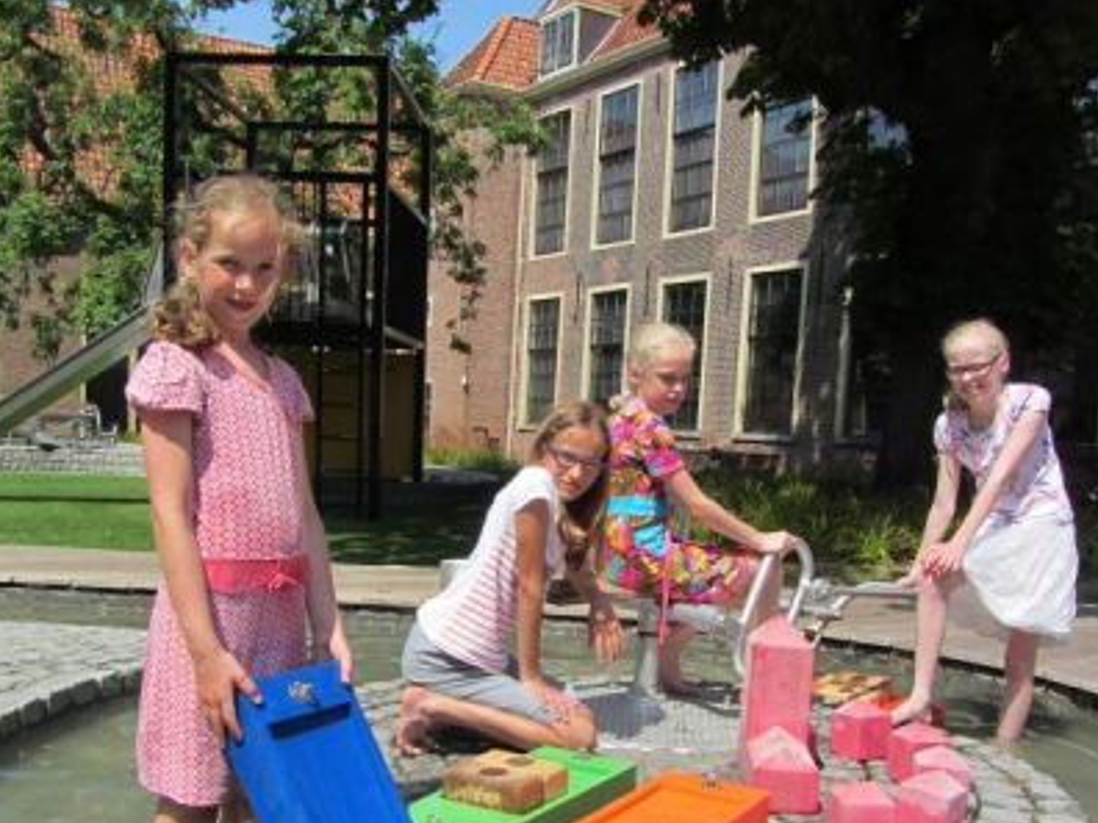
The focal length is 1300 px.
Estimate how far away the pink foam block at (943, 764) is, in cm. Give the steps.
Edges: (912, 758), (972, 775)
Real size ≈ 20.0 cm
Size in pixels = √((972 - 912)² + (775 - 758)²) = 62 px
Depth = focal length · real size / size in pixels = 1300 · 20.0 / 62 = 419.4 cm
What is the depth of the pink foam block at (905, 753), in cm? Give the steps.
Edges: (888, 775), (944, 729)
Real size ≈ 24.1 cm
Size in pixels = √((944 - 888)² + (775 - 729)²) = 72 px
Depth = focal length · real size / size in pixels = 1300 · 24.1 / 72 = 435.1 cm
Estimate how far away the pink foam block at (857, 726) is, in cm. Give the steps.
Edges: (861, 698), (861, 762)
Real size ≈ 22.4 cm
Size in pixels = 762 - 698 = 64 px
Depth = focal length · real size / size in pixels = 1300 · 22.4 / 64 = 455.0 cm
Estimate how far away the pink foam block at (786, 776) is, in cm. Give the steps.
Edges: (781, 727), (781, 815)
Real size ≈ 26.4 cm
Size in pixels = 815 - 727 = 88 px
Depth = focal length · real size / size in pixels = 1300 · 26.4 / 88 = 390.0 cm
